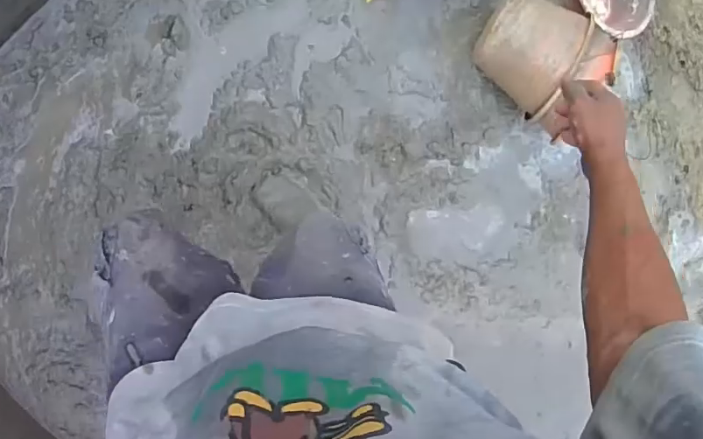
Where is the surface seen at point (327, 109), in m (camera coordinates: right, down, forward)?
(-0.050, -0.239, 1.158)

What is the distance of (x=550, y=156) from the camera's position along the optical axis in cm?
122.1

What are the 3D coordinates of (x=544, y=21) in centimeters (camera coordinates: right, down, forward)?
(38.7, -38.0, 96.0)

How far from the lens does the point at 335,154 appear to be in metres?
1.180

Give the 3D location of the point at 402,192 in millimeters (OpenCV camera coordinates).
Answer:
(116, -61, 1214)

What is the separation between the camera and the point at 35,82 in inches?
39.10

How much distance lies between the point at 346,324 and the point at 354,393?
127mm

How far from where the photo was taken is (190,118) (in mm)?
1110

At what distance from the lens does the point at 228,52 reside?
42.88 inches

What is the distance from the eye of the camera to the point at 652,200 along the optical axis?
129.8 cm

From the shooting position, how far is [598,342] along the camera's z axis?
0.376m

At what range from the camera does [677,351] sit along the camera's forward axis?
0.905 ft

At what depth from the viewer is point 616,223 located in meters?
0.422
